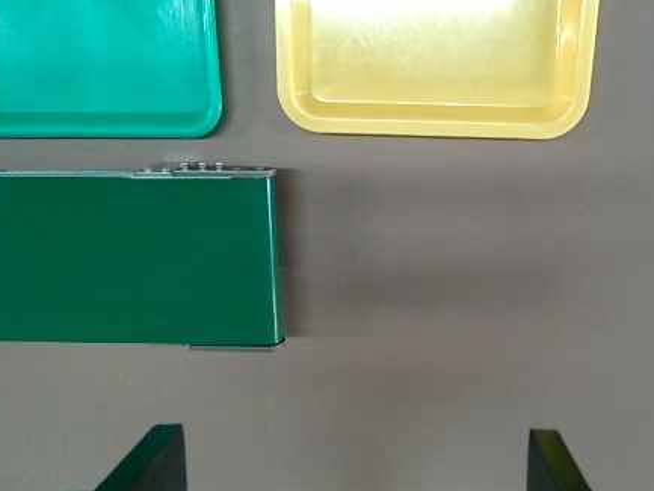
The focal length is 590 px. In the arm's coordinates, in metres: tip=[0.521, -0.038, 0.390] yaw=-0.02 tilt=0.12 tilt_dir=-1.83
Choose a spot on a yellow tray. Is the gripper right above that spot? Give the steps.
Yellow tray: pixel (435, 3)
Where the gripper would land: (396, 197)
Offset right in the image ≈ 0.037 m
Offset up in the image ≈ 0.169 m
Image right, in the arm's axes = (cos(yaw), sin(yaw)) = (cos(-0.02), sin(-0.02)) = (1.000, -0.020)
Image up, in the arm's axes = (-sin(yaw), cos(yaw)) = (0.020, 1.000)
Move = offset right × image right + offset up × image up = 0.037 × (1.000, -0.020) + 0.169 × (0.020, 1.000) = (0.040, 0.168) m
Goal = tip + move = (0.521, -0.038) + (0.040, 0.168) = (0.561, 0.130) m
Distance to move = √(0.040² + 0.168²) = 0.173 m
Lined up (within 0.02 m)? 0.173 ≥ 0.02, so no
